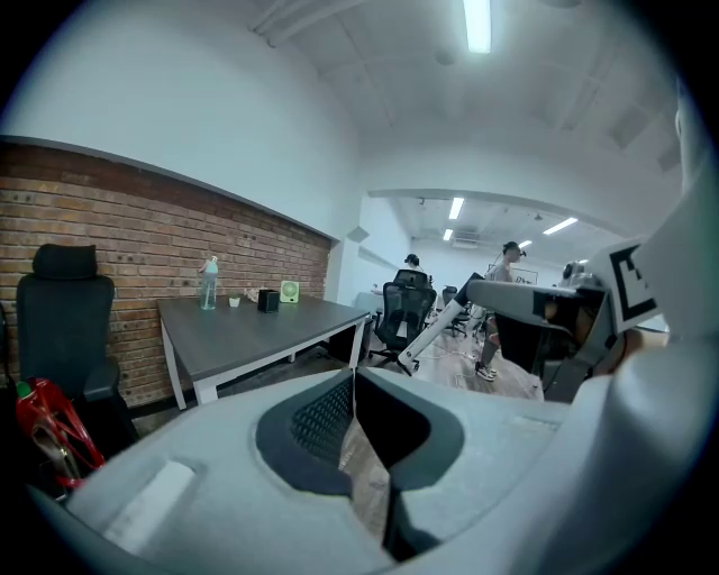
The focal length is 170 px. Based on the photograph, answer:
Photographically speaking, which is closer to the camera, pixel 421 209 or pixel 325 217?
pixel 325 217

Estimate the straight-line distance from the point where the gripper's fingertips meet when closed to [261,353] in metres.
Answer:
0.510

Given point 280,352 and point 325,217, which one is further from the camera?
point 325,217

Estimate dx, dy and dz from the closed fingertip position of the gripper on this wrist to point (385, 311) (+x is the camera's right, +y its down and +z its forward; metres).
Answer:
(0.287, 0.225, 1.637)

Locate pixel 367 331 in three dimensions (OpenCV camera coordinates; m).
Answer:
(0.128, 0.590, 2.087)

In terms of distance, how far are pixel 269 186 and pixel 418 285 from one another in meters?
1.493

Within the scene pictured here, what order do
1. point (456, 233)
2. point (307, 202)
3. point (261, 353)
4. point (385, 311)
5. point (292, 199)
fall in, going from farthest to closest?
point (456, 233), point (385, 311), point (307, 202), point (292, 199), point (261, 353)

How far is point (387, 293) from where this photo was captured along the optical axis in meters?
1.678

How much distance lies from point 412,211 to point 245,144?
439.9 centimetres

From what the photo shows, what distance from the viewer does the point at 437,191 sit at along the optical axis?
1749mm

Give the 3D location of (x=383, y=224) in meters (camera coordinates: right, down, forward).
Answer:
(0.543, -1.280, 3.417)

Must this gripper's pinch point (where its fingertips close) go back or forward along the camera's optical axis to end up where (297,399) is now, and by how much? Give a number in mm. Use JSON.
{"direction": "back", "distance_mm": 41}

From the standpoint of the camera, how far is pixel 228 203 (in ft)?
3.026

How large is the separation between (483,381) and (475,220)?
447.9 centimetres

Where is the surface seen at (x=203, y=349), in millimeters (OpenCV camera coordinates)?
(-463, 196, 390)

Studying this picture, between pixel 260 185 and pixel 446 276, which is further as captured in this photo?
pixel 446 276

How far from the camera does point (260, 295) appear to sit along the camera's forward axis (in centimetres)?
88.8

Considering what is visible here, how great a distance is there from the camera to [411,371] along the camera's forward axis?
1.889 metres

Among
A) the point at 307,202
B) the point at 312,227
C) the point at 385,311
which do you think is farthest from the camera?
the point at 385,311

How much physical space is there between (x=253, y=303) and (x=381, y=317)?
135.9 centimetres

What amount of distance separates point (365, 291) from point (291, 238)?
196.3 cm

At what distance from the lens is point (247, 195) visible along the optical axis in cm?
92.3

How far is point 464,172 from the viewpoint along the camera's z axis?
1548 mm

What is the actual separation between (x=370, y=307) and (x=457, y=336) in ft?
8.079

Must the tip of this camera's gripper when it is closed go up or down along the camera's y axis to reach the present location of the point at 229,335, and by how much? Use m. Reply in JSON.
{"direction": "down", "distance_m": 0.133}

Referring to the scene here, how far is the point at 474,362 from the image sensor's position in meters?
2.209

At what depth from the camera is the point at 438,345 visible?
9.448ft
